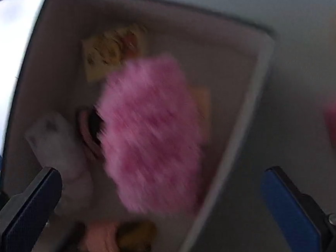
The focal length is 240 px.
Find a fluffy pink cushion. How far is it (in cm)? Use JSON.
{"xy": [152, 131], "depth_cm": 17.5}
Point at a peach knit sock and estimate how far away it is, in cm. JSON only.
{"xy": [109, 240], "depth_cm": 20.8}
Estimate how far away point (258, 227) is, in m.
0.213
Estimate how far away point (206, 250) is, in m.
0.228
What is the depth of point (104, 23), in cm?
27.8
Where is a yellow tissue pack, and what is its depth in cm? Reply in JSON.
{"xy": [115, 49], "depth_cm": 25.4}
